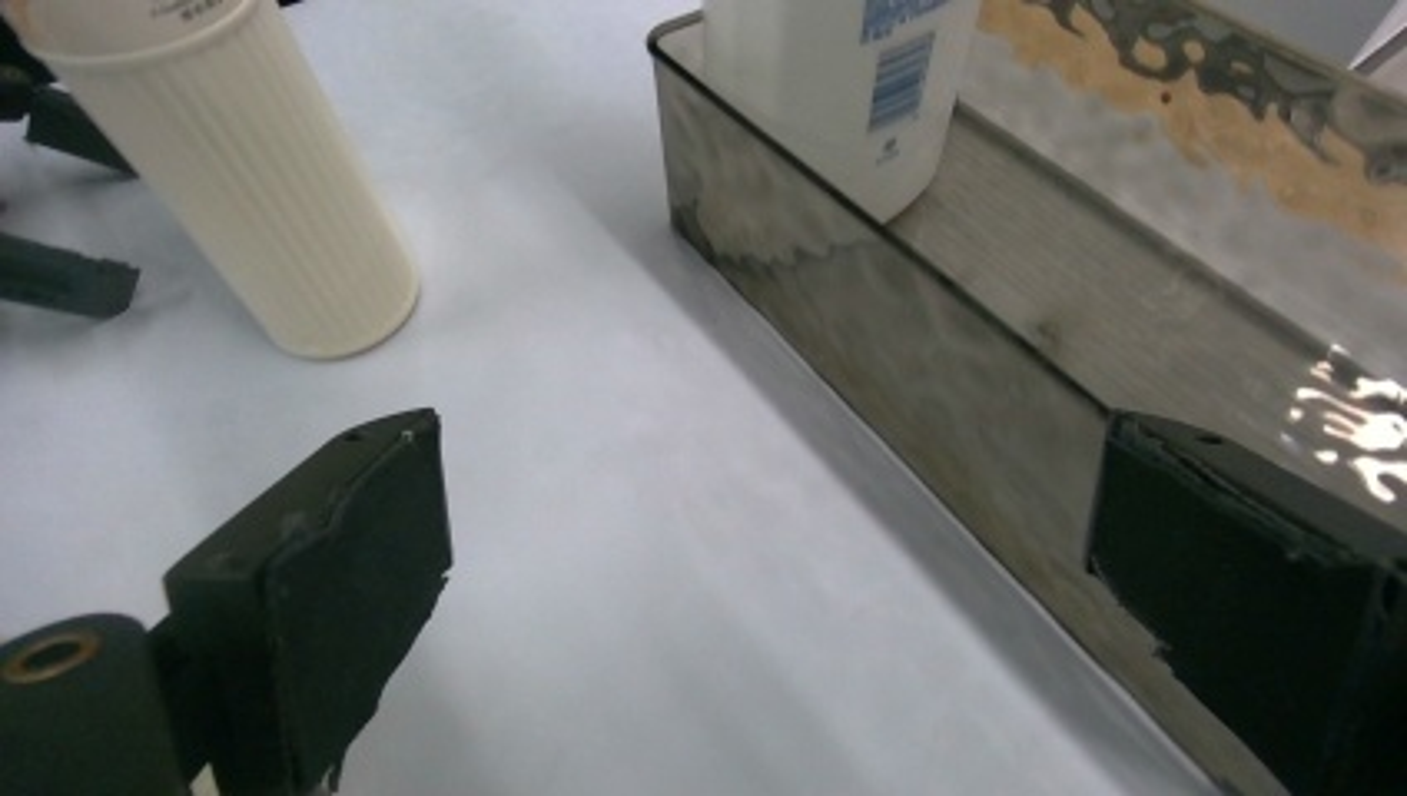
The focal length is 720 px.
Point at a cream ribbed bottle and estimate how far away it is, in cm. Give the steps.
Location: (250, 184)
Endpoints: (161, 197), (311, 71)
Apparent size = sqrt((311 - 161)**2 + (197 - 71)**2) = 196 px
Physical size ~ 5.3 cm
Distance from the camera = focal length * physical size / apparent size = 720 * 5.3 / 196 = 19.5 cm
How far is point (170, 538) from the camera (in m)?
0.219
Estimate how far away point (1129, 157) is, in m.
0.272
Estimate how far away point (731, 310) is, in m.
0.261
